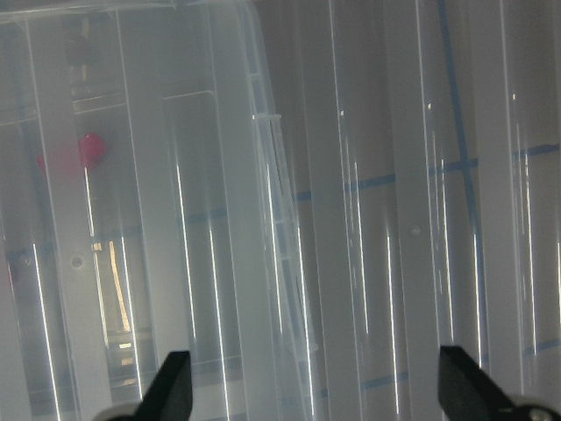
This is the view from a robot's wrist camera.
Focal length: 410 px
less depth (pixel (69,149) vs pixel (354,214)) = pixel (69,149)
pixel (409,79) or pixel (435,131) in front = pixel (409,79)
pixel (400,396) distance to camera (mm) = 499
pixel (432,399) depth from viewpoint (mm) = 309
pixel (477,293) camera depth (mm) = 491
